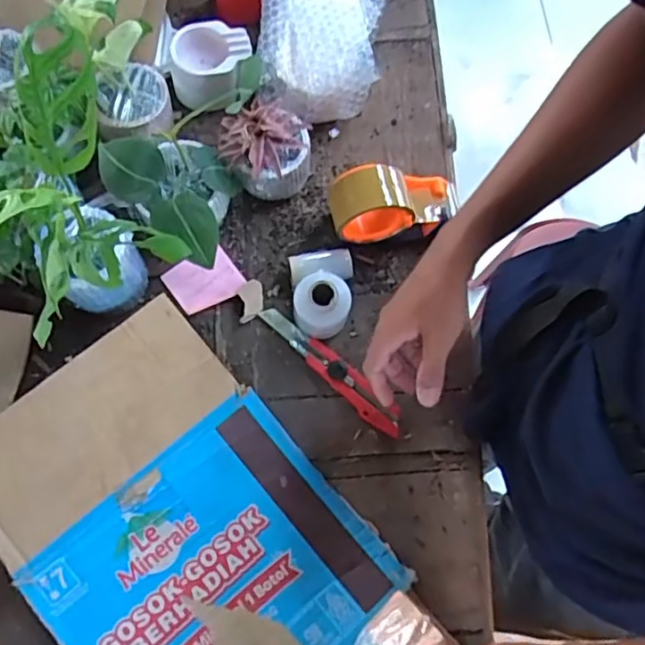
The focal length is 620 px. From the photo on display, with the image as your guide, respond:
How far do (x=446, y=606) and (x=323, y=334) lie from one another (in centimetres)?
29.3

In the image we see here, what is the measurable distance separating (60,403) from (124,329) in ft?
0.313

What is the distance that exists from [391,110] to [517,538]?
0.527m

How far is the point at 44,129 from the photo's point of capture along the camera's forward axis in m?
0.486

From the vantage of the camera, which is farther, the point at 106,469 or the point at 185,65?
the point at 185,65

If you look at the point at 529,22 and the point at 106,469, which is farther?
the point at 529,22

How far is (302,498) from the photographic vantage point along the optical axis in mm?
624

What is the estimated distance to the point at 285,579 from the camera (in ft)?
1.968

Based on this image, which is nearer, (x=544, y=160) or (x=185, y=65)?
(x=544, y=160)

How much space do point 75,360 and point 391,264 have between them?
1.186ft

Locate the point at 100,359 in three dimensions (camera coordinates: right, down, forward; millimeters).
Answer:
(-227, 37, 625)

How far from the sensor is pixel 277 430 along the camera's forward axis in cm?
63.4

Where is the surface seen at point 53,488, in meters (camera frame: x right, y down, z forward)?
(-0.256, 0.157, 0.580)

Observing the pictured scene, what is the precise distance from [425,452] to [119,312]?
0.365 m

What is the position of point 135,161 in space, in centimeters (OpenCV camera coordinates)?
(-18.7, -16.0, 60.7)

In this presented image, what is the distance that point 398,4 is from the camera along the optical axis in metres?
0.839

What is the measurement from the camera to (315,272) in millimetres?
674

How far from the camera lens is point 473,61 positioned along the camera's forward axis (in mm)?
1693

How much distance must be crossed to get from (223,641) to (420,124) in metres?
0.626

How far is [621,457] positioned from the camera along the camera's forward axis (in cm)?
43.1

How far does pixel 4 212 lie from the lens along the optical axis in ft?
1.475

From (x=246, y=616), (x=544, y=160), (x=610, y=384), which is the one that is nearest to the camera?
(x=610, y=384)

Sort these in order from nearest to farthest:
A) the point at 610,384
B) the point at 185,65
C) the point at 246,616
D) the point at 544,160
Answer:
the point at 610,384
the point at 544,160
the point at 246,616
the point at 185,65
